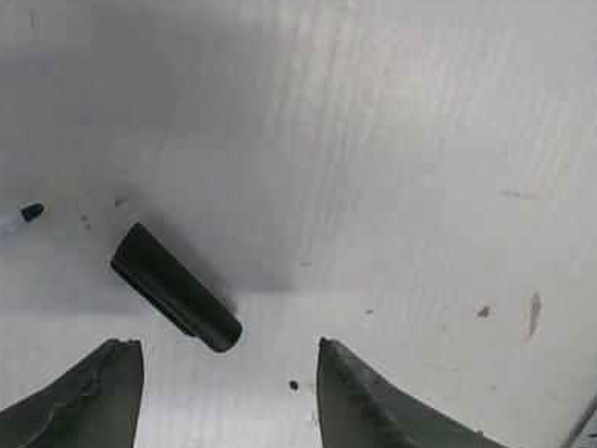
### Measuring sideways from the black cap at (141, 261), which edge of the frame, left or right, could a ruler reach in the shortest distance?
left

### A vertical line starts at the photo's centre and slides sideways. To cross the black cap at (141, 261) before reaching a side edge, which way should it slide, left or right?
left

